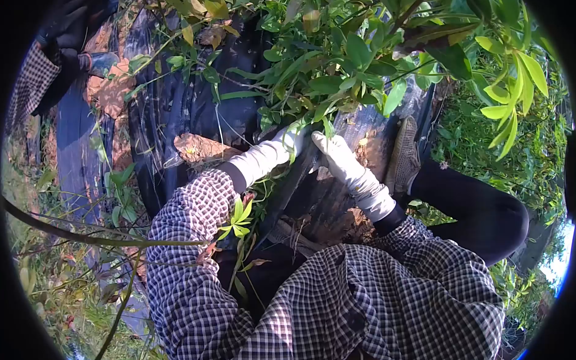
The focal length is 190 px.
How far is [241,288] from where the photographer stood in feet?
0.756

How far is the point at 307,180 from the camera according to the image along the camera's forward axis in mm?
494

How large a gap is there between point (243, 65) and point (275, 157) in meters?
0.216

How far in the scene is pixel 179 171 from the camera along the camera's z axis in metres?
0.469

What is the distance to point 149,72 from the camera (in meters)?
0.405

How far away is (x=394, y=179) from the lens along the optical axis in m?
0.501

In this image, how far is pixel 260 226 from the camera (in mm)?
532

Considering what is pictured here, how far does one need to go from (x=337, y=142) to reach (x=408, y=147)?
264 millimetres

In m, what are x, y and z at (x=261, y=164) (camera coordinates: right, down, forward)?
(-0.046, -0.026, 0.325)

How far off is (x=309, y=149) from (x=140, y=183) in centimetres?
48.6

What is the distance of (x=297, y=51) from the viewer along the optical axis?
0.681 feet

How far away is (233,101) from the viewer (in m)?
0.366

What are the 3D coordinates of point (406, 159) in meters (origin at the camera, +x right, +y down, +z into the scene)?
(0.334, -0.056, 0.455)

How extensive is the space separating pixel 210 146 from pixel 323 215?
0.352 metres

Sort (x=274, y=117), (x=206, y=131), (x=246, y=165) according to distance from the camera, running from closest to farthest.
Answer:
(x=246, y=165), (x=274, y=117), (x=206, y=131)

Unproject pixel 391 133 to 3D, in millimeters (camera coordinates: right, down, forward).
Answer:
(298, -132, 474)

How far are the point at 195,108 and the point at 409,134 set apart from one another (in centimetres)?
57.2

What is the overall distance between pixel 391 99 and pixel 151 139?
1.944 ft

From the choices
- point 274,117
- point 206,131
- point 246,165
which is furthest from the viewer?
point 206,131

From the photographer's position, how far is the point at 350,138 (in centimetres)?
45.4

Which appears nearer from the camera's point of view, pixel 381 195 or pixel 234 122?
pixel 381 195

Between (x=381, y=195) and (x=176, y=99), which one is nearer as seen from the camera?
(x=381, y=195)
